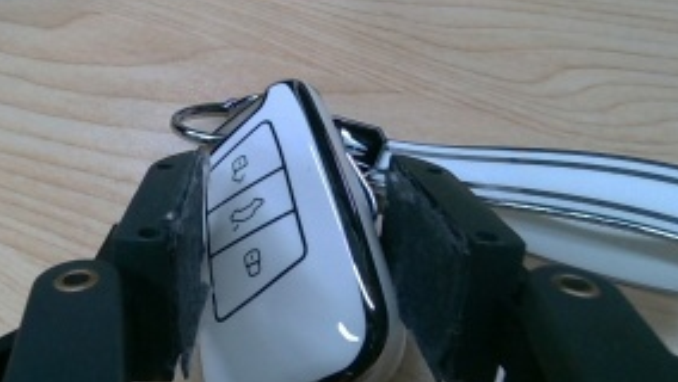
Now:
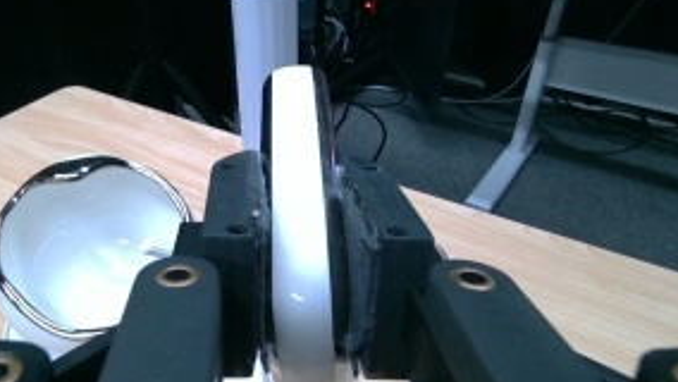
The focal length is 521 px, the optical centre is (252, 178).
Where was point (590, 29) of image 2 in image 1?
out of view
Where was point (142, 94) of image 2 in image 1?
out of view
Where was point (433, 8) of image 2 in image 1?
out of view
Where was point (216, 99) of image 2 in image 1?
out of view
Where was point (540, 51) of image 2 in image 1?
out of view
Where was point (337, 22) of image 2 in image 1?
out of view
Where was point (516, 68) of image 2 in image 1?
out of view
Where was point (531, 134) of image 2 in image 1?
out of view
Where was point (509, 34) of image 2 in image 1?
out of view
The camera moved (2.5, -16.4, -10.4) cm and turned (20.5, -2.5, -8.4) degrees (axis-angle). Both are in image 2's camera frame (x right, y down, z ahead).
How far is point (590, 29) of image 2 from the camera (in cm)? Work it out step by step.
In image 1: out of view, so can't triangulate
Depth ≈ 155.5 cm
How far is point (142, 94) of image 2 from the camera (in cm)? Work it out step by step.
In image 1: out of view, so can't triangulate
Depth ≈ 162.7 cm
